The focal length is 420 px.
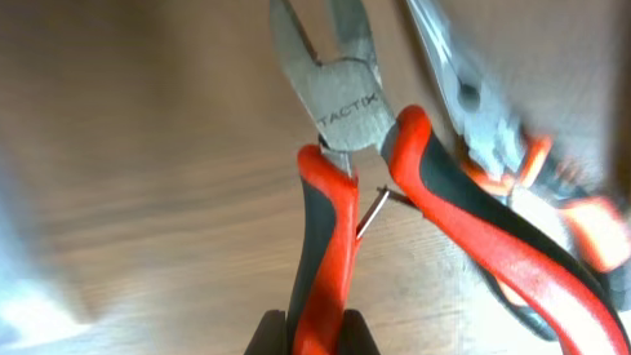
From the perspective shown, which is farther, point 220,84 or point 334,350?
point 220,84

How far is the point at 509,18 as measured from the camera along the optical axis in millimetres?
162

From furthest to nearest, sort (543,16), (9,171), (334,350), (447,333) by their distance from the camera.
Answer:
(447,333), (9,171), (543,16), (334,350)

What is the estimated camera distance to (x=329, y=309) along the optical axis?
7.8 centimetres

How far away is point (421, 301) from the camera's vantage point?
0.208 metres

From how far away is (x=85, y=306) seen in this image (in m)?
0.212

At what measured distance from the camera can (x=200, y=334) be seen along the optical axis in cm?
21.8

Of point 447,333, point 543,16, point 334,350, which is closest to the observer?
point 334,350

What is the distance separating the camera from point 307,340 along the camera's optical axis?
3.03 inches

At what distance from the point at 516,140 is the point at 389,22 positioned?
0.073 m

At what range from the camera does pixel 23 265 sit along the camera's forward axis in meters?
0.204

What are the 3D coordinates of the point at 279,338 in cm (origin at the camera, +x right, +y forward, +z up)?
(-0.7, 7.7, -3.0)

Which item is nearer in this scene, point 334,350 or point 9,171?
point 334,350

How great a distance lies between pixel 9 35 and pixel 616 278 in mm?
290

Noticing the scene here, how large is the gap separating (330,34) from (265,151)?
0.056 m

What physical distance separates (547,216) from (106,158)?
0.200 m

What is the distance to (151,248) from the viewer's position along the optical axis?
0.200 meters

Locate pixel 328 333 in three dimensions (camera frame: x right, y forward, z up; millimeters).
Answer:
(2, 78, -29)

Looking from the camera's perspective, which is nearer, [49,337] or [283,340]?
[283,340]

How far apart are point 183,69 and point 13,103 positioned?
77mm

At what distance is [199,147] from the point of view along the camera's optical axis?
0.182m

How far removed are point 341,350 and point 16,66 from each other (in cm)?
17.9

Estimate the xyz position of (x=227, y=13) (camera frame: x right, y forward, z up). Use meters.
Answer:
(-0.034, 0.163, 0.064)
